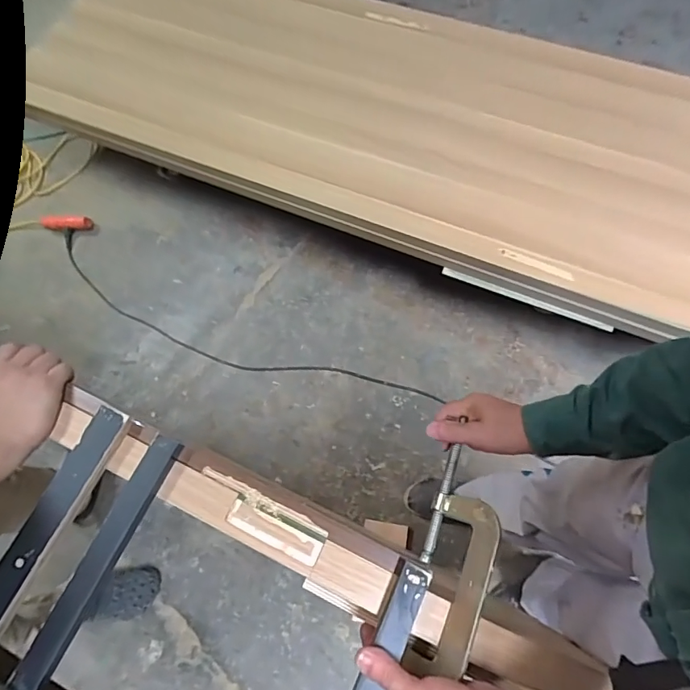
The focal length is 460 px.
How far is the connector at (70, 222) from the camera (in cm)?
151.9
